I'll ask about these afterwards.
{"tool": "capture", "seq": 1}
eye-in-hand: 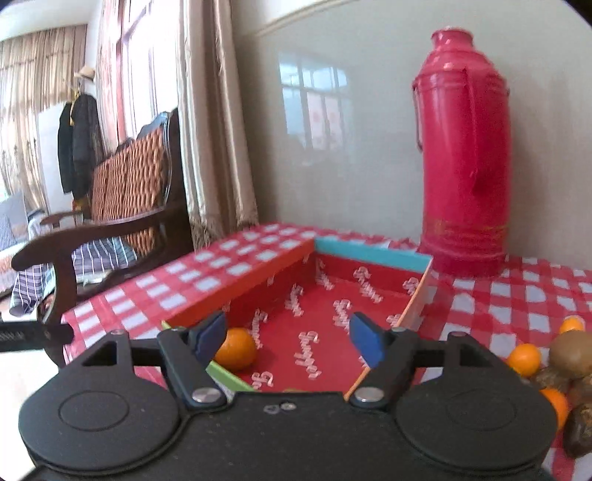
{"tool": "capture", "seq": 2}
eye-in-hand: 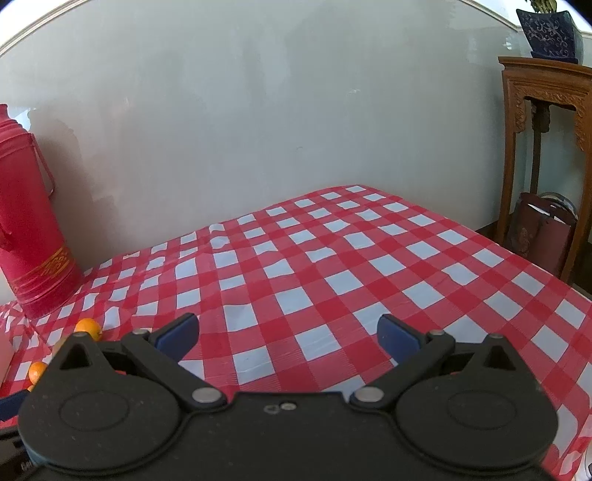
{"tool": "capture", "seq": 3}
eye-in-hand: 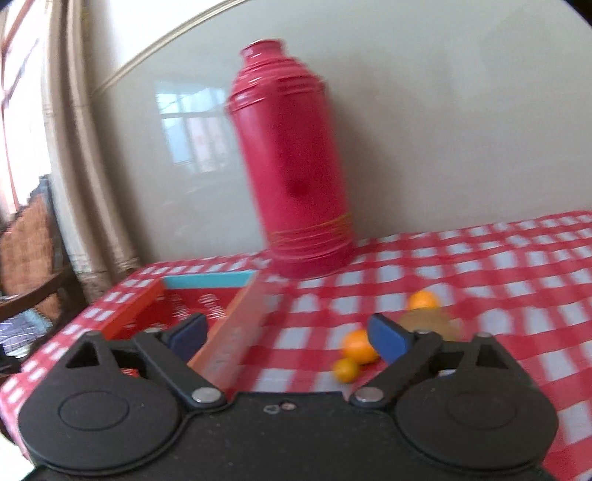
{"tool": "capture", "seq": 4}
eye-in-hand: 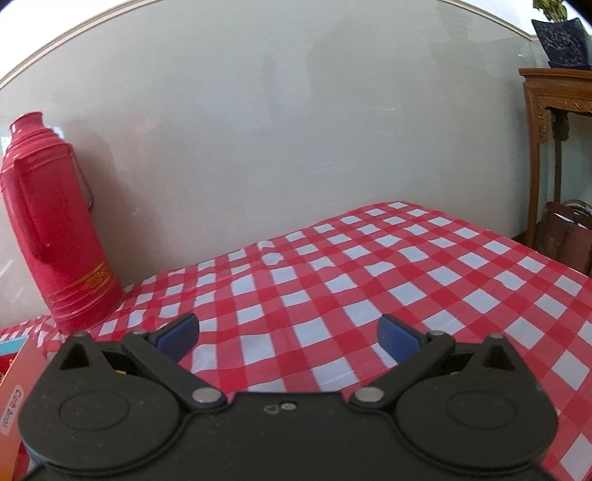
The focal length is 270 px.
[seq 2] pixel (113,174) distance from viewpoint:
16.8 inches
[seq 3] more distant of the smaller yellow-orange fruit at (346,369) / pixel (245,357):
Pixel (245,357)
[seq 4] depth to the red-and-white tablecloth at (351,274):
13.8 inches
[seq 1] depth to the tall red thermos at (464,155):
11.3 inches
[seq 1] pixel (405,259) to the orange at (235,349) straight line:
8.7 inches
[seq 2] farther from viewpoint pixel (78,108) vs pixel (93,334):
Pixel (78,108)
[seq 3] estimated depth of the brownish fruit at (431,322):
8.1 inches
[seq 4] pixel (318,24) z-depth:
16.6 inches
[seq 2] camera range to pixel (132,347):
2.9 inches
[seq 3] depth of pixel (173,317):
15.4 inches
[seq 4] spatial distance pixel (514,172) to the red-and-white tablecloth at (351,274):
32.2 inches
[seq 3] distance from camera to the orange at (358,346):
8.9 inches
